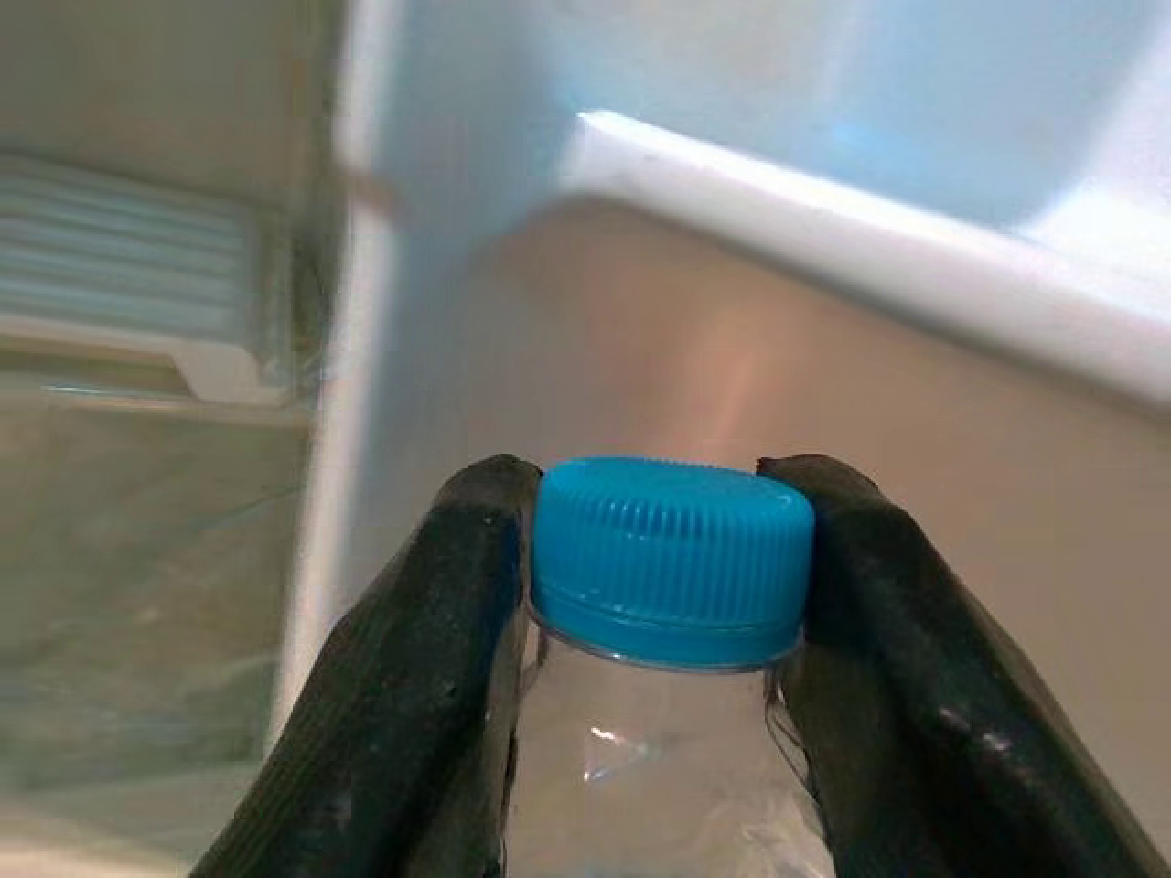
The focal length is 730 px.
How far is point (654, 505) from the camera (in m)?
0.074
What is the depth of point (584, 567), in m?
0.075
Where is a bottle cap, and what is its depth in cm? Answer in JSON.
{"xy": [672, 558], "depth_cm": 7.2}
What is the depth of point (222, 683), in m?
0.373
